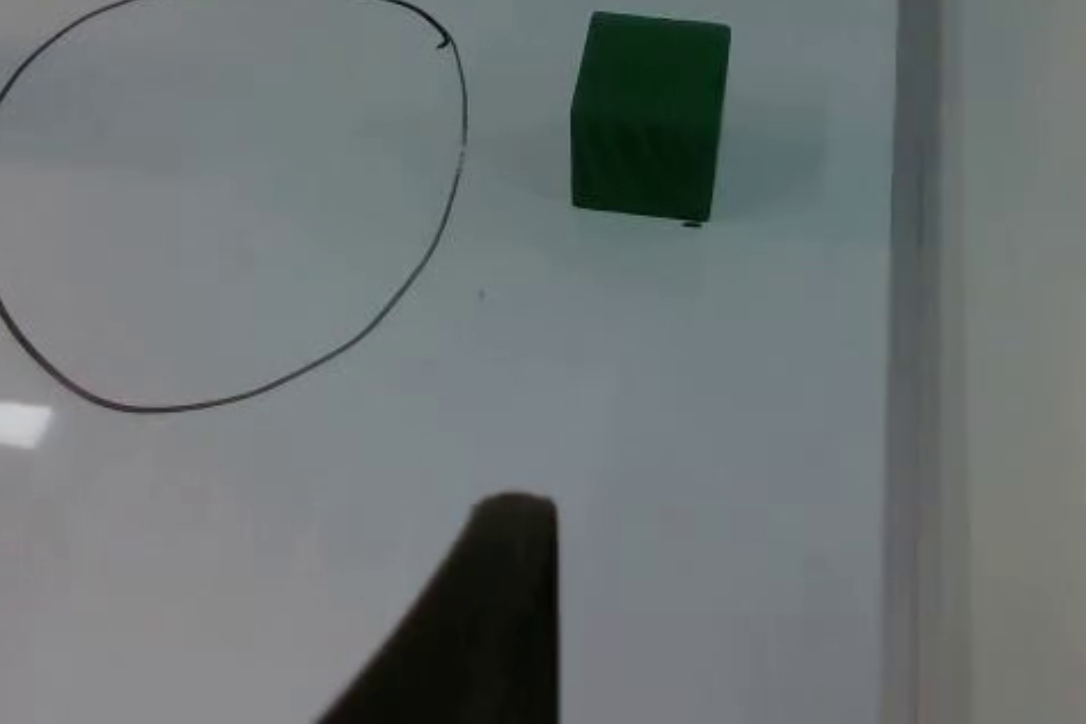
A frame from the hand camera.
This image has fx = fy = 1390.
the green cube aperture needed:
5 centimetres
